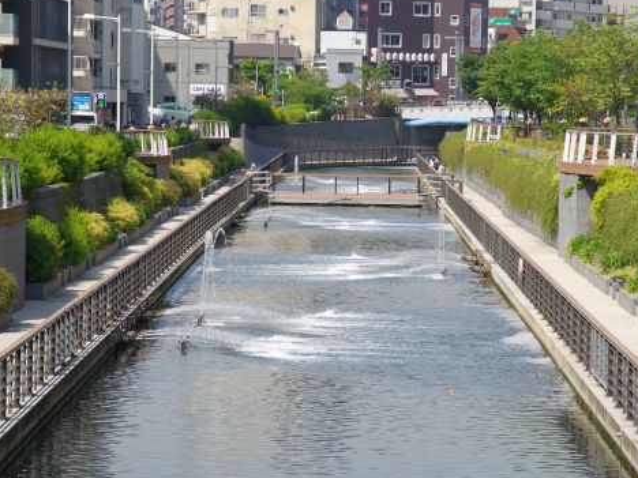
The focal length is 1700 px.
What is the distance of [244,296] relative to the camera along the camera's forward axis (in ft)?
175

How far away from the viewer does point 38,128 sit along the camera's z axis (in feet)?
205

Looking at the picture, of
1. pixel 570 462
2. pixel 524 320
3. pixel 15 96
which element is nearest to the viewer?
pixel 570 462

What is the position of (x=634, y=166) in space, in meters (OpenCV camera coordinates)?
(9.92, -2.27, 53.33)

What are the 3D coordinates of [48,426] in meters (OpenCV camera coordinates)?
(-5.15, 3.58, 32.35)

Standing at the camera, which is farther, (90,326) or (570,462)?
(90,326)

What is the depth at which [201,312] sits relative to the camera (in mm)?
48714

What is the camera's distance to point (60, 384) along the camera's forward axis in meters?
33.9

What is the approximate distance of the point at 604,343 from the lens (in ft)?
111

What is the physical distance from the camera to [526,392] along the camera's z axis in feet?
120

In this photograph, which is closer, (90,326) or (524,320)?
(90,326)

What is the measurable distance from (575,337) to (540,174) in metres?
29.7

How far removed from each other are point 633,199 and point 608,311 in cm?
649

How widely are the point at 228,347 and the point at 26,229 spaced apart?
657 centimetres

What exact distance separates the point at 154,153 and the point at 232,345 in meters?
35.4

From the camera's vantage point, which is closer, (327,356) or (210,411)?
(210,411)

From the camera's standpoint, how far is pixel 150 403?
35035 mm

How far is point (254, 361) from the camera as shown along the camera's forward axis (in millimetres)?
40057

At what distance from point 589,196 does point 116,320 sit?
1989 centimetres

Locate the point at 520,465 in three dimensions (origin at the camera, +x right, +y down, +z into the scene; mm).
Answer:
(3531, 3974, 29845)

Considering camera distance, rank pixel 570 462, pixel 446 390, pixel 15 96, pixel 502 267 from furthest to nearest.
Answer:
pixel 15 96 → pixel 502 267 → pixel 446 390 → pixel 570 462

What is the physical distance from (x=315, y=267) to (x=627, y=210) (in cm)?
1690

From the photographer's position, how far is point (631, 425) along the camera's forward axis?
3033 centimetres
